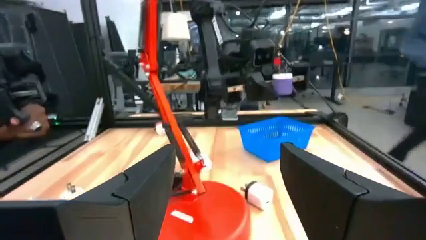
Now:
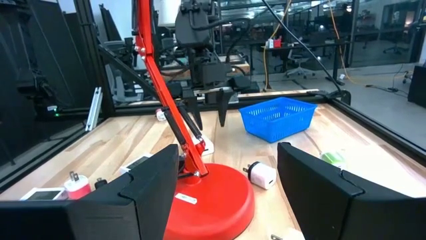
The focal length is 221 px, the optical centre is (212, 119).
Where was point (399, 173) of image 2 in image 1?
hidden
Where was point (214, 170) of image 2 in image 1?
[212, 188]
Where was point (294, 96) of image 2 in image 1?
[292, 115]
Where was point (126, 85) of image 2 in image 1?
[127, 96]
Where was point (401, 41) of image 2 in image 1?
[397, 65]
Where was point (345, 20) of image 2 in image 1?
[342, 42]
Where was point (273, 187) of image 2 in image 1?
[270, 206]
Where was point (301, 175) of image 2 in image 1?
on the gripper
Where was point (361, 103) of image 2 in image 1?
[358, 124]
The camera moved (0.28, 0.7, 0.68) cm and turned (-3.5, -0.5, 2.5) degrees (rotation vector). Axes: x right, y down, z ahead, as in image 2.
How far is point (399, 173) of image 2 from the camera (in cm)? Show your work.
Same point in image 1: hidden, so can't triangulate
Depth by eye ~ 35.7 cm
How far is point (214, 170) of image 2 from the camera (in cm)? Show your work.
Same point in image 1: (212, 188)
Lens distortion: small
Without the rotation = (212, 188) rotated by (3.5, 0.5, -2.5) degrees = (217, 173)
Shift in x = 217 - 214 = 3 px, too small to triangulate
Depth by eye ~ 36.0 cm
